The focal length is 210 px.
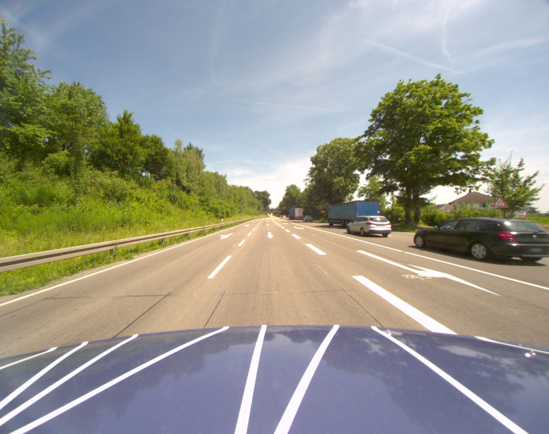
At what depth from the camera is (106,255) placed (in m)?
7.49

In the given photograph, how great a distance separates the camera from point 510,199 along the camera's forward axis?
18714 mm

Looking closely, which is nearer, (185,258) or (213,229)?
(185,258)

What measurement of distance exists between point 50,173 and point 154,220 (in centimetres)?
923

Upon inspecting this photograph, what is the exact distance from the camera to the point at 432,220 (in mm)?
34768

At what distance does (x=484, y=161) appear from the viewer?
21327 millimetres

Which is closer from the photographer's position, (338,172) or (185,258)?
(185,258)

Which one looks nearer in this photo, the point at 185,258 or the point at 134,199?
the point at 185,258

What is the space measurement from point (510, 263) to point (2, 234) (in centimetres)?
1973

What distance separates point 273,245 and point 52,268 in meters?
8.81

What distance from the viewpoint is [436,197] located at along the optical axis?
31.0 meters

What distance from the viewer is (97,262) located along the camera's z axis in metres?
7.01

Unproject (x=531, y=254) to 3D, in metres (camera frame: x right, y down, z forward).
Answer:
(6.73, 0.99, 5.96)

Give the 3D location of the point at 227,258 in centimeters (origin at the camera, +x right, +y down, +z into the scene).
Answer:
(-192, 169, 861)

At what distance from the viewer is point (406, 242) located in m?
12.7

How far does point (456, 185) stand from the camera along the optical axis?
24629 millimetres

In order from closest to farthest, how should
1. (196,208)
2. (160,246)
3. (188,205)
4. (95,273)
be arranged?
(95,273)
(160,246)
(188,205)
(196,208)

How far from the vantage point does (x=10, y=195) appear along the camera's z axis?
1229cm

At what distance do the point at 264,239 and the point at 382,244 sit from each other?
7360 millimetres

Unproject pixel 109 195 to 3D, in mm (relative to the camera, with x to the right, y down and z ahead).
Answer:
(-15234, -1950, 19050)

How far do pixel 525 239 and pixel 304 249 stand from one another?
6.91 meters

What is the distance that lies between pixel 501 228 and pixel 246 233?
16.9 m

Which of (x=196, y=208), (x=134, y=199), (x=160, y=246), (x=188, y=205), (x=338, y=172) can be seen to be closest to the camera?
(x=160, y=246)
